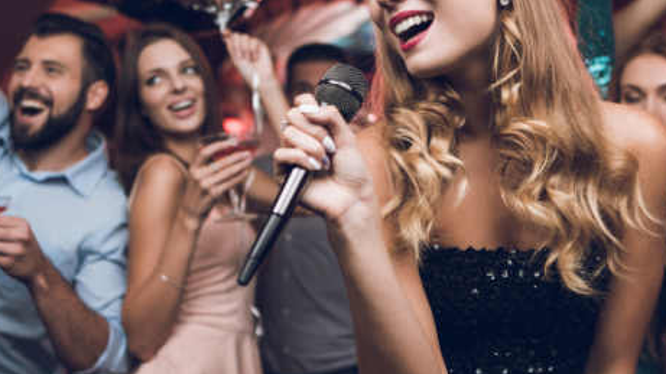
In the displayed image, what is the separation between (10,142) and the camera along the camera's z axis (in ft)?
8.49

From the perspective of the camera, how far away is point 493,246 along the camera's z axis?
163cm

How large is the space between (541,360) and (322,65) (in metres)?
2.10

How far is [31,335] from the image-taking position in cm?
247

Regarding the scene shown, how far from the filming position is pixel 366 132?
170cm

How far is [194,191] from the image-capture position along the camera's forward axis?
7.85ft

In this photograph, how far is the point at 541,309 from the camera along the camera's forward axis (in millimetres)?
1553

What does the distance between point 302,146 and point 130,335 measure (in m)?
1.42

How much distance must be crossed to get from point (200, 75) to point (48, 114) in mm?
451

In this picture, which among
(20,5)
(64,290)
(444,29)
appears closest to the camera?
(444,29)

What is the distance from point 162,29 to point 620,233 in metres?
1.67

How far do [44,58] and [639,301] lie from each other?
1.70 m

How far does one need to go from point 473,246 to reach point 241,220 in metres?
1.10

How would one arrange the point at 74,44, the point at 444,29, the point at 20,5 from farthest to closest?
the point at 20,5 > the point at 74,44 > the point at 444,29

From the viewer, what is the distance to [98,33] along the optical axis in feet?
9.00

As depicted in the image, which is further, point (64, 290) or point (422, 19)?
point (64, 290)

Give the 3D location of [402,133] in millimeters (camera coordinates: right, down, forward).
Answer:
(116, -89, 1646)

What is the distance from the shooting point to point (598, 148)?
1572 millimetres

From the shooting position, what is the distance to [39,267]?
2177mm

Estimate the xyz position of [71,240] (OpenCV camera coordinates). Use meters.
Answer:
(-0.65, 0.13, 2.51)

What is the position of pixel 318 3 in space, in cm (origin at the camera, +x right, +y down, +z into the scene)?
(-10, -126, 677)

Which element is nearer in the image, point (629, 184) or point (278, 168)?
point (278, 168)

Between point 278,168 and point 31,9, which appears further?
point 31,9
